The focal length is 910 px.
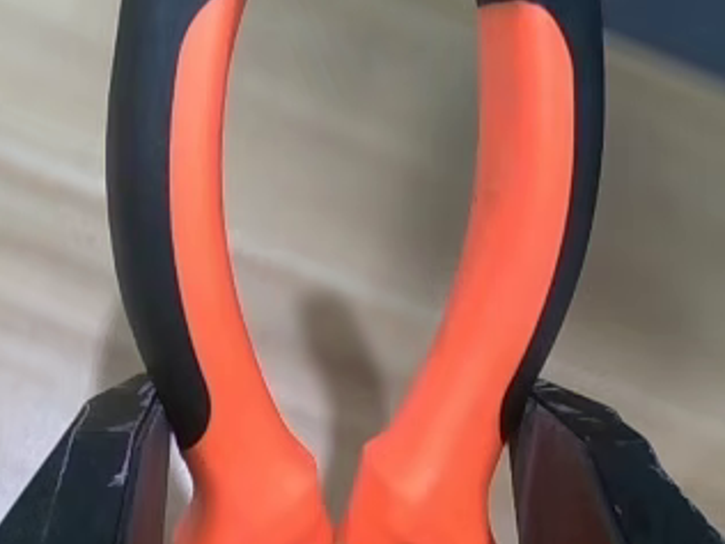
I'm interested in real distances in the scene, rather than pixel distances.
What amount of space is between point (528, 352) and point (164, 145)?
50 mm

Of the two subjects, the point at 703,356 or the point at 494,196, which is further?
the point at 703,356

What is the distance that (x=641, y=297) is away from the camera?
0.217m

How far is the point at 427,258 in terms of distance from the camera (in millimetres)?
208

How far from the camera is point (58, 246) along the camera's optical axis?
0.619 ft

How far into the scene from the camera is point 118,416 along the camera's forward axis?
0.105 m

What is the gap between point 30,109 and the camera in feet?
0.666

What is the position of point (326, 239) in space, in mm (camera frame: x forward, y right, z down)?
(205, -8, -7)

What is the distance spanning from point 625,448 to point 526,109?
4.0cm

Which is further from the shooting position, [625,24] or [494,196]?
[625,24]

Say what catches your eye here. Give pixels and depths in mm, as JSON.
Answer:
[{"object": "pliers", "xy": [515, 198], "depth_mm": 110}]

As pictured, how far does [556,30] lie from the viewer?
0.354 ft

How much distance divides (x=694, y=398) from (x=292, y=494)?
127 mm

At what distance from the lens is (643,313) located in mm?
215

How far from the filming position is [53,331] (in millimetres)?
179

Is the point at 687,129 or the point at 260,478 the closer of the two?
the point at 260,478

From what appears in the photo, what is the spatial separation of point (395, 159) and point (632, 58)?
0.252 feet

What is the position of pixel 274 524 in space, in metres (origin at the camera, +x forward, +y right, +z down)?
(0.110, -0.011, 0.031)
